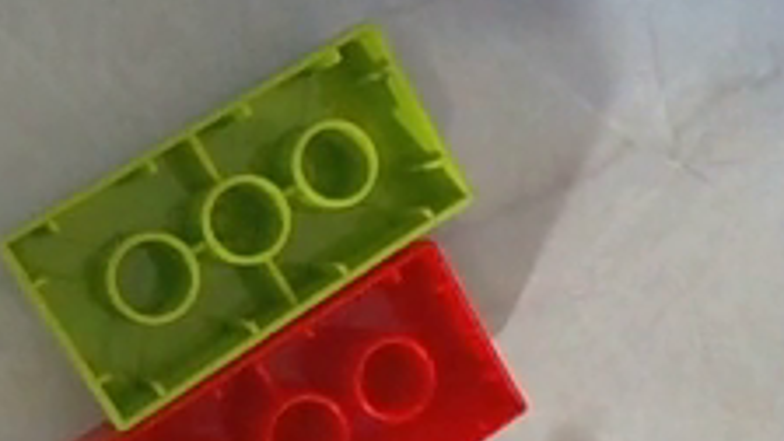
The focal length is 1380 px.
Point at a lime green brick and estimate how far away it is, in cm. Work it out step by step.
Position in the image: (169, 267)
Opposite edges: (60, 338), (417, 104)
Size in pixels = sqrt((417 - 60)^2 + (338 - 104)^2) = 427 px
Real size ≈ 6.3 cm
Depth = focal length * real size / size in pixels = 1380 * 6.3 / 427 = 20.4 cm
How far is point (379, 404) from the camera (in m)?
0.211
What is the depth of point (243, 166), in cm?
20.4
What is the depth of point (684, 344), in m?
0.254
